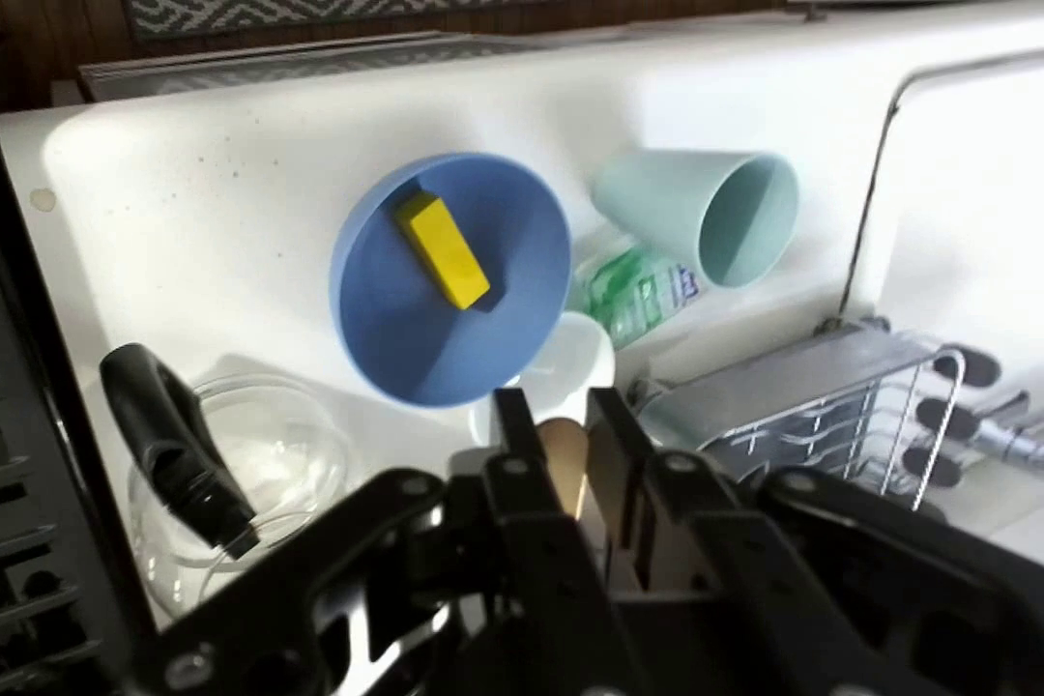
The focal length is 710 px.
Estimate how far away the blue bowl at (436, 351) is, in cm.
46.6
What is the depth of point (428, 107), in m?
0.47
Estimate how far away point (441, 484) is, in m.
0.12
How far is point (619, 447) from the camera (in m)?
0.14
